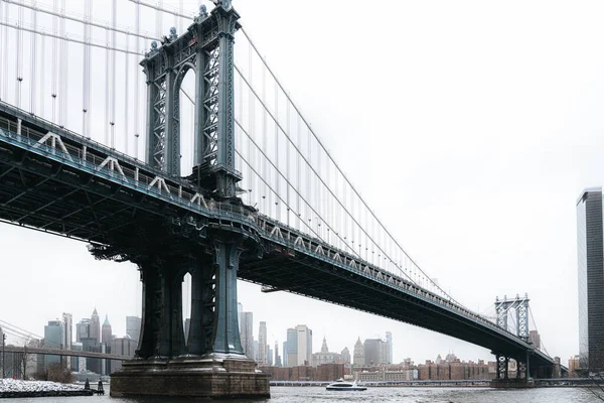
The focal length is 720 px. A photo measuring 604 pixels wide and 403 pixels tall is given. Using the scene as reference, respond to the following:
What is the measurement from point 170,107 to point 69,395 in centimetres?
2641

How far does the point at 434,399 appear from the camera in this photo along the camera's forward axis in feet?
209

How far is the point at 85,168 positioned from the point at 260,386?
744 inches

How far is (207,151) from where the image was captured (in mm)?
53219

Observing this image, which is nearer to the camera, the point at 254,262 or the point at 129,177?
the point at 129,177

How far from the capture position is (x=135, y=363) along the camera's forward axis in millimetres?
53844

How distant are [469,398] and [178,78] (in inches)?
1641

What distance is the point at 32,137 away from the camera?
131ft

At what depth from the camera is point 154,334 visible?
55469 mm

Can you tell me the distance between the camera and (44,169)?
3966cm

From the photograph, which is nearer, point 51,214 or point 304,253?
point 51,214

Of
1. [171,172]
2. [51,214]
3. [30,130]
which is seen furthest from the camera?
[171,172]

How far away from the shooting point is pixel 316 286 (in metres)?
79.9

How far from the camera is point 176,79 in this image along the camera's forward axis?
5797 cm

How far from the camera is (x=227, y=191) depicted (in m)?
51.6

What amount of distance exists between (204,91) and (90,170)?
52.4ft

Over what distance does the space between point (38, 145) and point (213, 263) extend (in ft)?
50.9

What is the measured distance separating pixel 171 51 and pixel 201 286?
2009 cm

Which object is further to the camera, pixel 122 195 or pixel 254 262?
pixel 254 262

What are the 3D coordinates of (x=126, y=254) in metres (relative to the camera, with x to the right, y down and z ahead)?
(-13.29, 4.00, 54.62)

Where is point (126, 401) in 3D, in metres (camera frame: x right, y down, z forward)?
(-11.34, 12.90, 46.59)

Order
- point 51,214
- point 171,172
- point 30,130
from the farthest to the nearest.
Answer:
point 171,172, point 51,214, point 30,130

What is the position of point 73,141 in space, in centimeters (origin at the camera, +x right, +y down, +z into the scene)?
(-1301, -342, 4119)
